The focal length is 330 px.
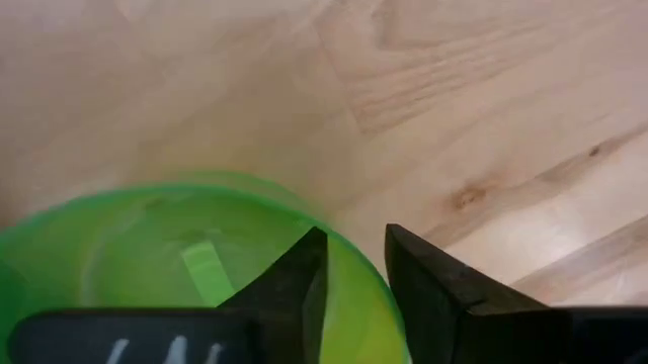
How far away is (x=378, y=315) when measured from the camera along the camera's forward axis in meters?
0.12

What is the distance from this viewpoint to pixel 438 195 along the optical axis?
126 millimetres

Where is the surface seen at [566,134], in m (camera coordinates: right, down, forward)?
(0.094, -0.020, 0.127)

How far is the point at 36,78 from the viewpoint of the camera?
0.09 meters

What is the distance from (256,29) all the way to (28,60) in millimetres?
62

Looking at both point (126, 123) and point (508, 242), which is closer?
point (126, 123)

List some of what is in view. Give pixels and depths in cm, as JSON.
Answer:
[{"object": "green bowl", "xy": [153, 254], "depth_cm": 11.7}]

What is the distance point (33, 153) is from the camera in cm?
9.6

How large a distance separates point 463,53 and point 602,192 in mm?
94

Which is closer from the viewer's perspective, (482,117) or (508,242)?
(482,117)

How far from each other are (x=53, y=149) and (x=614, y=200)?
21.5 cm

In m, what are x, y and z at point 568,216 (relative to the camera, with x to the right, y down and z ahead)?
(0.106, 0.014, 0.142)

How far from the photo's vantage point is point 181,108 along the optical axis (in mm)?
99

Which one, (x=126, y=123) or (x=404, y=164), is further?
(x=404, y=164)

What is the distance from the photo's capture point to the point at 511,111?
4.69 inches

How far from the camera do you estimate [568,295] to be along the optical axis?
6.30 inches

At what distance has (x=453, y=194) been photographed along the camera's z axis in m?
0.13
